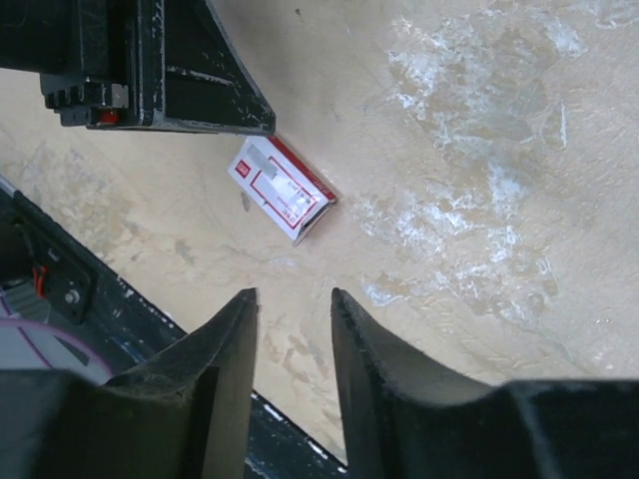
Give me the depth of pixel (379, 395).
Looks like 6.2 cm.

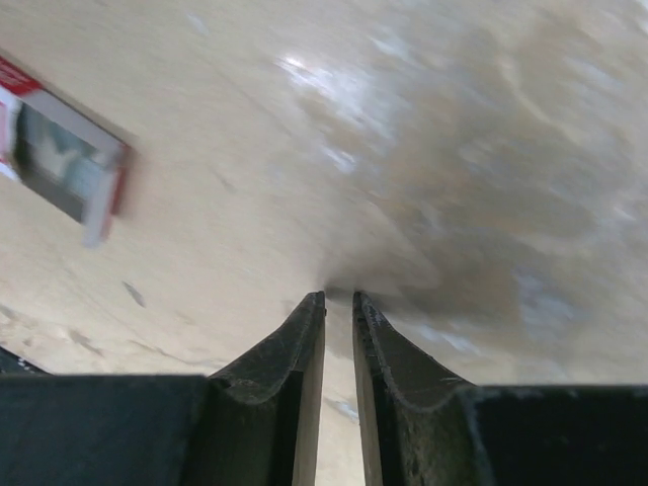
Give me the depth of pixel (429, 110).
Looks like 10.5 cm.

